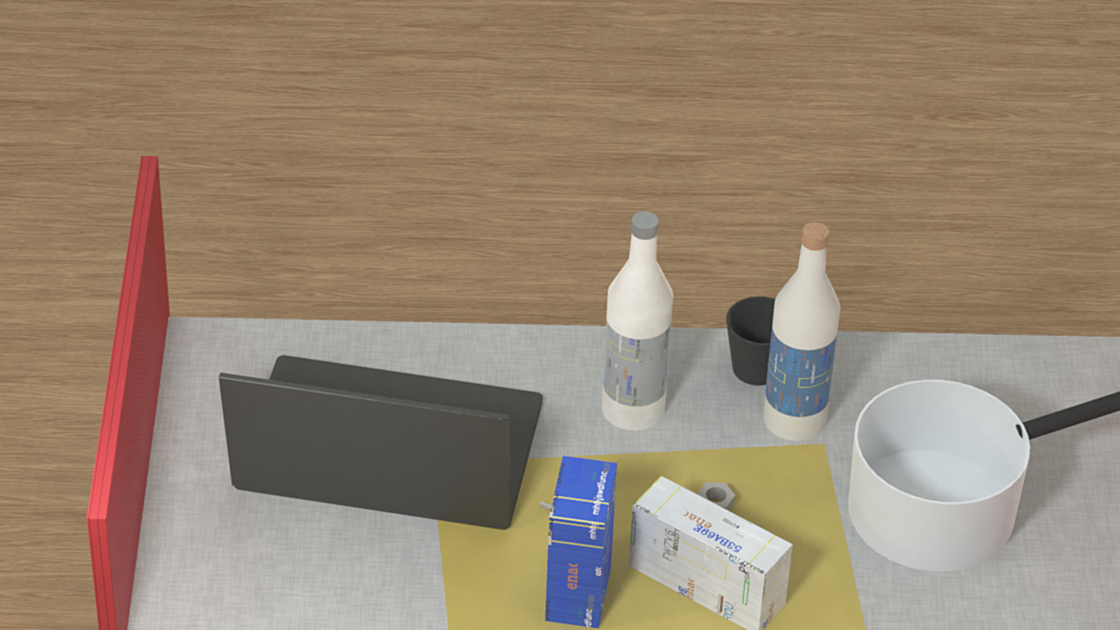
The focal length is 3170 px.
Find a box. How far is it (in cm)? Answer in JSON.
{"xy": [710, 555], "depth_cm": 351.6}
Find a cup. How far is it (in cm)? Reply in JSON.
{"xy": [750, 337], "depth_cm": 386.8}
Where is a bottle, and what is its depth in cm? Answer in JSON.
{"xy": [638, 334], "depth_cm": 367.1}
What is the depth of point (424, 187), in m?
5.03
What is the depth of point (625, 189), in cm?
503.7
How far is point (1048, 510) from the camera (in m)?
3.70
